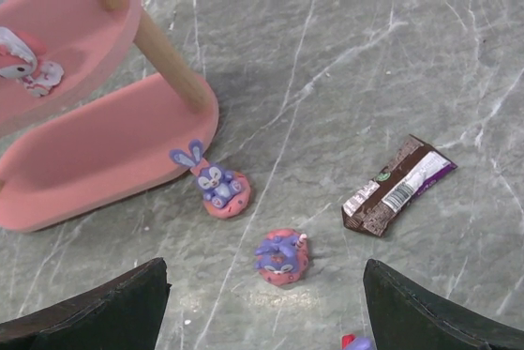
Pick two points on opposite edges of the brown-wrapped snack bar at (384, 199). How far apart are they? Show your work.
Actual span ≈ 12.1 cm
Edge pixels: (354, 230), (435, 149)
Span in pixels = √((435 − 354)² + (230 − 149)²) = 115 px
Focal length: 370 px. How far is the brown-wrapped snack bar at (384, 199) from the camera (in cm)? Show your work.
Distance from the camera = focal length × actual span / span in pixels = 370 × 12.1 / 115 = 38.9 cm
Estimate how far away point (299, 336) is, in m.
0.39
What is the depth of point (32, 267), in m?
0.53
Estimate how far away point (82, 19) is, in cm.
35.0
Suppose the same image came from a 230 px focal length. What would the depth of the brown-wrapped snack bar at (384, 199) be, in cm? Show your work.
Distance from the camera = focal length × actual span / span in pixels = 230 × 12.1 / 115 = 24.2 cm
